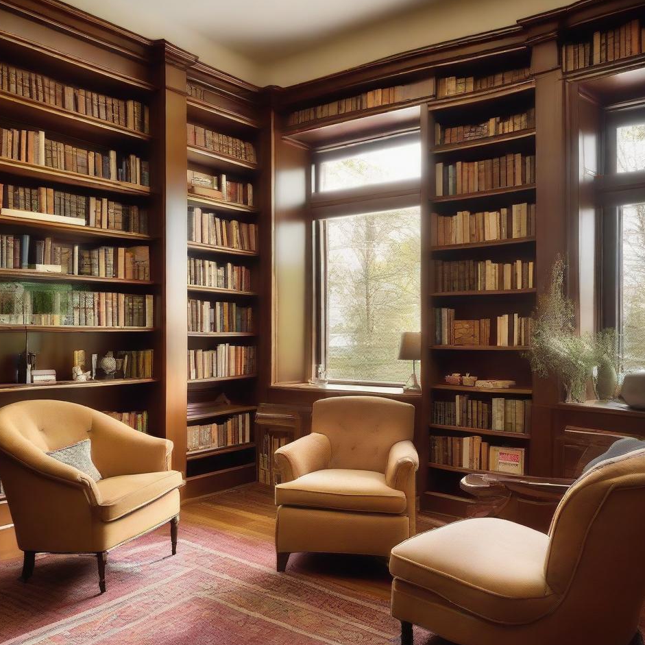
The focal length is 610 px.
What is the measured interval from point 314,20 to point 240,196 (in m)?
1.48

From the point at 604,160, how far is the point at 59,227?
361cm

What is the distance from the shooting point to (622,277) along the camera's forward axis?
13.3ft

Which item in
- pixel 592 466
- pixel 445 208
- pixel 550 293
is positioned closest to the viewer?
pixel 592 466

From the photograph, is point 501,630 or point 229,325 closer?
point 501,630

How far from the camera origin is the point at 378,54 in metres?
4.85

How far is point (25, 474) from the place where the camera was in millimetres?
3070

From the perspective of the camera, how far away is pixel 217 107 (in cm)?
486

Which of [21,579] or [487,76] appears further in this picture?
[487,76]

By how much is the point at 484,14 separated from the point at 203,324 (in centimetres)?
305

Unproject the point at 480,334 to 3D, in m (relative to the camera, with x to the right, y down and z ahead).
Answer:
(1.10, 0.08, 4.30)

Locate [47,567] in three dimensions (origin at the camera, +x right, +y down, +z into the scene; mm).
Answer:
(-1518, 1355, 3375)

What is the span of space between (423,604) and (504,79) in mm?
3438

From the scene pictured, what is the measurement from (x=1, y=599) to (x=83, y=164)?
2.66 metres

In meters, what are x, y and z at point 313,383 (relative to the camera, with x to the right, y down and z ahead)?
(-0.08, 0.52, 5.19)

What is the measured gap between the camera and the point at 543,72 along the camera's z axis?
12.9 ft

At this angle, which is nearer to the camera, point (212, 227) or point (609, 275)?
point (609, 275)

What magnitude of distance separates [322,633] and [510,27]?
3.74 m

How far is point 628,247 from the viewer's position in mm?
4031

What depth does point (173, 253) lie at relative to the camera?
444 cm

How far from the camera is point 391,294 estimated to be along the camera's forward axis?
5.02 meters

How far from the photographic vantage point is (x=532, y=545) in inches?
96.9

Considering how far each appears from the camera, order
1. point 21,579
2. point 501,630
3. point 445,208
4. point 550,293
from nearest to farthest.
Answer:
point 501,630 < point 21,579 < point 550,293 < point 445,208
